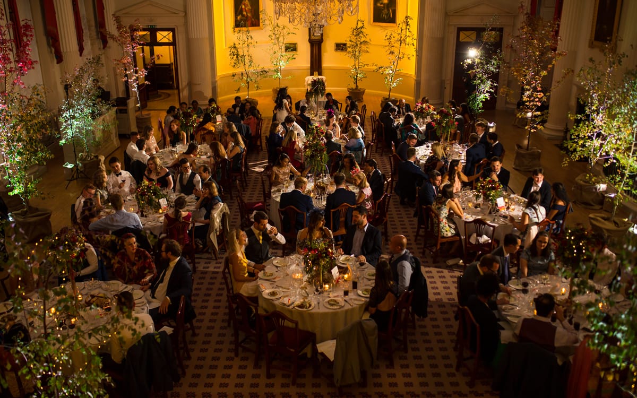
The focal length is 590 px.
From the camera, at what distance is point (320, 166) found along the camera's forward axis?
9664 millimetres

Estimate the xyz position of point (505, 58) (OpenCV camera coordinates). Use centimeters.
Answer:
(579, -435, 1814)

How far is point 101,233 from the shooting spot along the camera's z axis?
7.02 metres

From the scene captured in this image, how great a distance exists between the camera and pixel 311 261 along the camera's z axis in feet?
20.7

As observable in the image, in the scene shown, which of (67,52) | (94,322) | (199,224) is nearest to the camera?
(94,322)

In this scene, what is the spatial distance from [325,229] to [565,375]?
3189 millimetres

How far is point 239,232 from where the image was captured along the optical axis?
6836 mm

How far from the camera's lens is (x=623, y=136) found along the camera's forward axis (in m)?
8.12

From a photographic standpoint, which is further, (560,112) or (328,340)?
(560,112)

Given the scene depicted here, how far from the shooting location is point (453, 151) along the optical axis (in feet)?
37.8

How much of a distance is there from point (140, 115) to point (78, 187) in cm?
484

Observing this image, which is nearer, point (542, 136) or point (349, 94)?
point (542, 136)

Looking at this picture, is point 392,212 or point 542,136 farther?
point 542,136

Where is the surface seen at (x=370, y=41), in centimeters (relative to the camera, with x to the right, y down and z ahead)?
(181, -546, 2034)

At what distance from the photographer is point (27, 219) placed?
30.5 ft

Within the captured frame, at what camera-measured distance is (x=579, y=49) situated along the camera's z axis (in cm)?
1441

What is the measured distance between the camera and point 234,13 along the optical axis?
19609 millimetres

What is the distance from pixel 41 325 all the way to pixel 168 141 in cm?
736

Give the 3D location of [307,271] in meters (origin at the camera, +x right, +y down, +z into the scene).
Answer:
(-0.13, 0.80, 6.44)

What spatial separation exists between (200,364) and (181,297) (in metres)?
0.94

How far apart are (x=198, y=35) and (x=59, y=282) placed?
447 inches

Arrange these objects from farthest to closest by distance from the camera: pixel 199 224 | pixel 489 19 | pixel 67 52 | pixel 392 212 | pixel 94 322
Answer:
pixel 489 19 > pixel 67 52 > pixel 392 212 > pixel 199 224 > pixel 94 322

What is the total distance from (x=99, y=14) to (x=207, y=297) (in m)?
11.4
